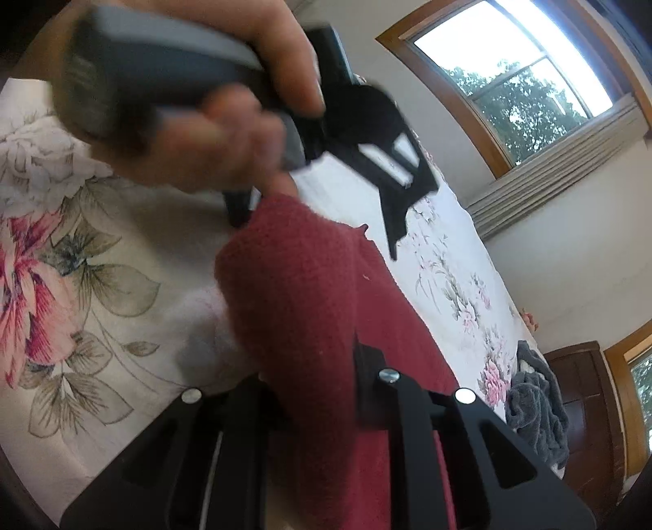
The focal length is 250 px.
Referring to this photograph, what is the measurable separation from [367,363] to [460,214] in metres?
1.061

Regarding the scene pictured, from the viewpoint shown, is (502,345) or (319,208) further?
(502,345)

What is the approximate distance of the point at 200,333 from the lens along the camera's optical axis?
126mm

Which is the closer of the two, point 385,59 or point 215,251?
point 215,251

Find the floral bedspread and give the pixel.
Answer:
(82, 244)

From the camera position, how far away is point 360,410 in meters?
0.072

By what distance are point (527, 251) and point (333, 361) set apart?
1.937 m

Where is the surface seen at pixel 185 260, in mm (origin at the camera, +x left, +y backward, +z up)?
(88, -138, 5)

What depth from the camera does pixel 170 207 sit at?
0.142m

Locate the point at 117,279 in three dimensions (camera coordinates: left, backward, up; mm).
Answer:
(114, -100, -7)

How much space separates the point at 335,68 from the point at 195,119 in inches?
3.74

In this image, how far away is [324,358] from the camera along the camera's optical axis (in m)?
0.071

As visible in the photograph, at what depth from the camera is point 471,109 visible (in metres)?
1.263

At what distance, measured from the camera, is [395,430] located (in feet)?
0.190

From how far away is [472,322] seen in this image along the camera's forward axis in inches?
21.19

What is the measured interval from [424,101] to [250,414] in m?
1.931

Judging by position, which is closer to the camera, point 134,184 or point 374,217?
point 134,184

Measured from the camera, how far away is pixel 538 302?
4.604ft
